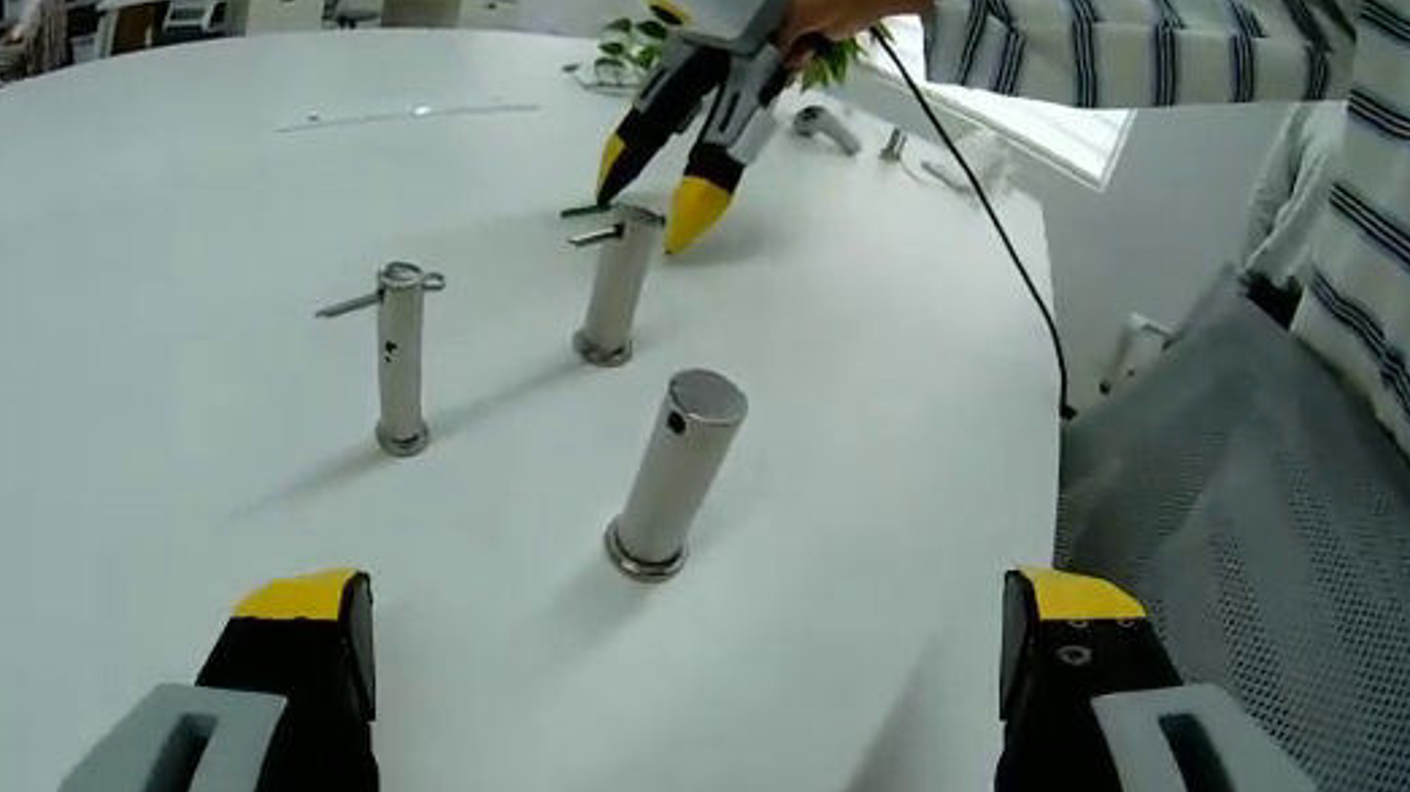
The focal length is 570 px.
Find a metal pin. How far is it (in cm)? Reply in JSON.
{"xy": [703, 412], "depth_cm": 13.1}
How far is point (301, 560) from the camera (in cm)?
12.4
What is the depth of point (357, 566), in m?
0.131
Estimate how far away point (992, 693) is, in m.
0.144
